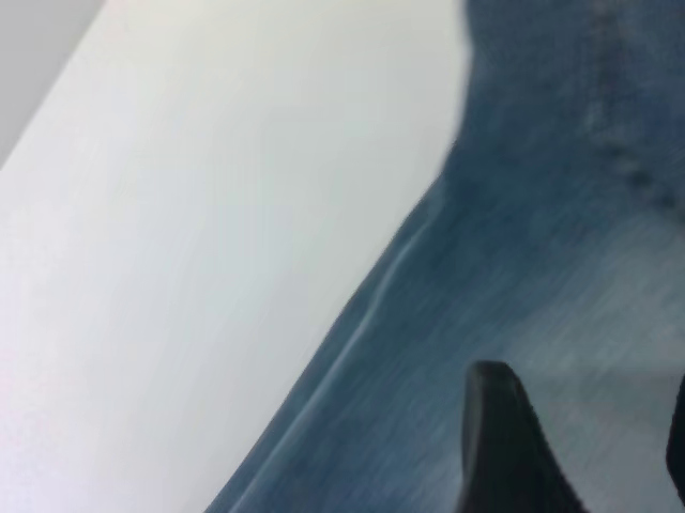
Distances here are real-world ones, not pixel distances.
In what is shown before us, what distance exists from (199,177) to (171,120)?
0.099 ft

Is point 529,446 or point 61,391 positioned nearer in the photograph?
point 529,446

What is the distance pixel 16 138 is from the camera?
28.2 cm

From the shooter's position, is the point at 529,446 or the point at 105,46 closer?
the point at 529,446

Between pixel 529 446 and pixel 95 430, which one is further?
pixel 95 430

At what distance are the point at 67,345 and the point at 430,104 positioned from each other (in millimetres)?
158

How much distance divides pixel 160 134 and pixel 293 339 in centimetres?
10.3

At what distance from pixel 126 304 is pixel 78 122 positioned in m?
0.09

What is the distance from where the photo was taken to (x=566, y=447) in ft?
0.60

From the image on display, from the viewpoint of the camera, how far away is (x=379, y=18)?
0.801 ft

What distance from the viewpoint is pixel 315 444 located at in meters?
0.20

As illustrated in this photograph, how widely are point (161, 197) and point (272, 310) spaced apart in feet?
0.22

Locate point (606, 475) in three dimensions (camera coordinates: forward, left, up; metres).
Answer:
(0.178, -0.069, -0.057)

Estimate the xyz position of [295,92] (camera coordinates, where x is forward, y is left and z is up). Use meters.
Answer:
(0.247, 0.020, 0.065)

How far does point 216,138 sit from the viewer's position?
0.25 meters

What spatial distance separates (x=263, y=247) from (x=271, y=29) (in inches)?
3.52

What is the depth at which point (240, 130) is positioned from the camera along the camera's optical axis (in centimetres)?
24.9

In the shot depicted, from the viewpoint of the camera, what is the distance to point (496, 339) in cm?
19.5

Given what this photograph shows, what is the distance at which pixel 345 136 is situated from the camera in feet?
0.78

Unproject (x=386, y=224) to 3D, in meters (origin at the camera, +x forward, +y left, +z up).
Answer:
(0.221, -0.012, 0.014)

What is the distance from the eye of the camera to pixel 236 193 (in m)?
0.24
